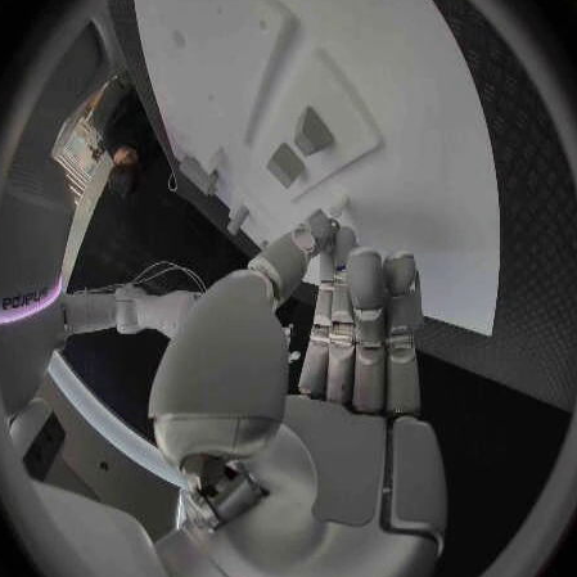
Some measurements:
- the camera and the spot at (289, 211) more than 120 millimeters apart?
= Yep.
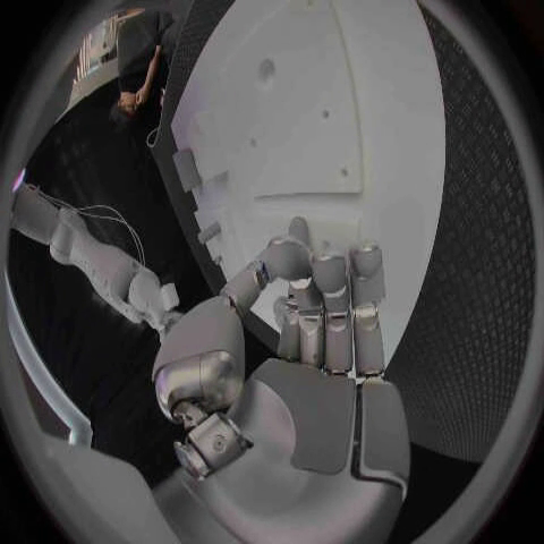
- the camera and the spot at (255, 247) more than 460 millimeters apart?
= Nope.
